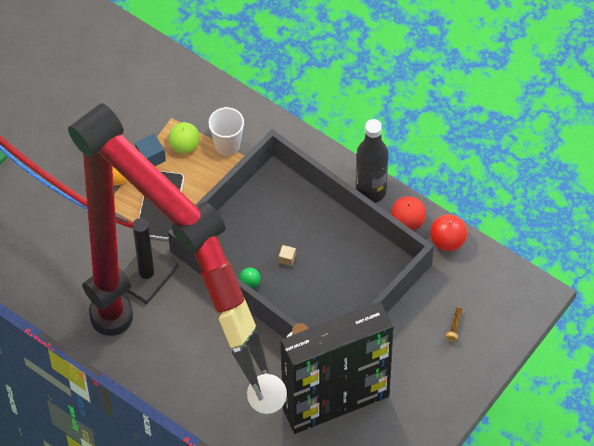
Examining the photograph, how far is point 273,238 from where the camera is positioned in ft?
15.18

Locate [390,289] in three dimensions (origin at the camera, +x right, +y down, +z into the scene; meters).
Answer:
(0.173, 0.123, 4.487)

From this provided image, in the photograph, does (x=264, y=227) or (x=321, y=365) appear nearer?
(x=321, y=365)

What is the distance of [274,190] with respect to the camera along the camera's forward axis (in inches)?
184.19

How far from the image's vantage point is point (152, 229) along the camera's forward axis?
4.63 m

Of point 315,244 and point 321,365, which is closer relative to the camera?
point 321,365

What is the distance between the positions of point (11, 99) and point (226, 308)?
3.182 ft

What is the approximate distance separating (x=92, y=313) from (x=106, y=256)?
261mm

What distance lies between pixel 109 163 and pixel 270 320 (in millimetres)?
642

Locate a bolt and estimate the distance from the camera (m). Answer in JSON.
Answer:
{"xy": [454, 327], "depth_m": 4.511}

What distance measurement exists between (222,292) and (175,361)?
513mm

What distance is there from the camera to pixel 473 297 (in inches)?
179.60

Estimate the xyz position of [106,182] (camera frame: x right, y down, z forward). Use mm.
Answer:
(-318, -67, 4037)

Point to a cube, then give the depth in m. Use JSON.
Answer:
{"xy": [287, 255], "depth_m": 4.577}

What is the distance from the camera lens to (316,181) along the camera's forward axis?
15.311 ft

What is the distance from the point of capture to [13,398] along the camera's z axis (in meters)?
4.73

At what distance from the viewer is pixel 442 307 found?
4552 millimetres

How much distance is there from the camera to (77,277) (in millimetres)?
4590
